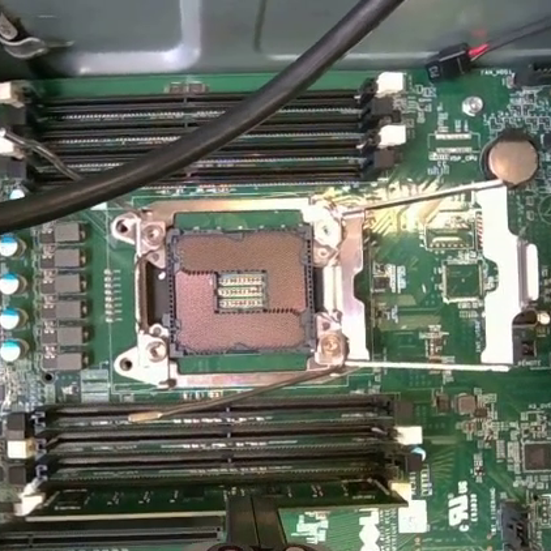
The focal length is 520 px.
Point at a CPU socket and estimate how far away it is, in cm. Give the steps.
Position in the image: (234, 290)
Opposite edges: (134, 295), (353, 289)
Size in pixels = √((353 - 134)² + (295 - 289)²) = 219 px
Actual size ≈ 8.6 cm
Depth = focal length × actual size / size in pixels = 520 × 8.6 / 219 = 20.4 cm
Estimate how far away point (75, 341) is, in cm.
20.4
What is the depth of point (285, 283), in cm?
20.9
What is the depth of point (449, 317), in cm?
21.2
